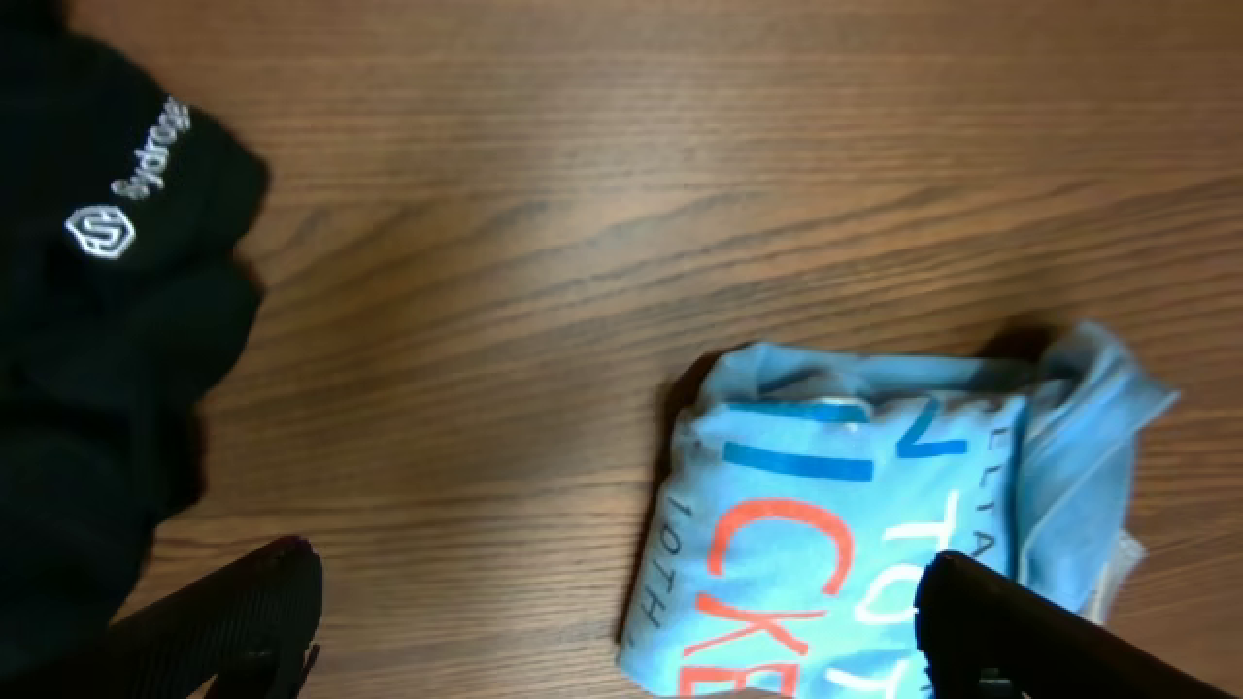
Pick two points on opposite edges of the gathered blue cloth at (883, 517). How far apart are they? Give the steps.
Physical span ≈ 18.8 cm
Edges: (649, 533), (1127, 502)
Span in pixels = √((1127 - 649)² + (533 - 502)²) = 479 px
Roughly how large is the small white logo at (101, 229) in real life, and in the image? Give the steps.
Physical span ≈ 1.7 cm
Edges: (82, 249), (120, 211)
Span in pixels = √((120 - 82)² + (249 - 211)²) = 54 px
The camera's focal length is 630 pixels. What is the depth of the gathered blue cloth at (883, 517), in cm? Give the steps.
Depth = focal length · physical span / span in pixels = 630 · 18.8 / 479 = 24.7 cm
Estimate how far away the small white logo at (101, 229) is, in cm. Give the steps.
Depth = focal length · physical span / span in pixels = 630 · 1.7 / 54 = 19.8 cm
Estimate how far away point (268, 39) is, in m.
0.233
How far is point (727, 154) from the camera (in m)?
0.267
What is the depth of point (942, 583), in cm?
8.9
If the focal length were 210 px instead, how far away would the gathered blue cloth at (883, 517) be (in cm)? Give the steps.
Depth = focal length · physical span / span in pixels = 210 · 18.8 / 479 = 8.2 cm
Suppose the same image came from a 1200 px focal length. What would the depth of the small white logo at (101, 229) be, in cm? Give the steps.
Depth = focal length · physical span / span in pixels = 1200 · 1.7 / 54 = 37.8 cm
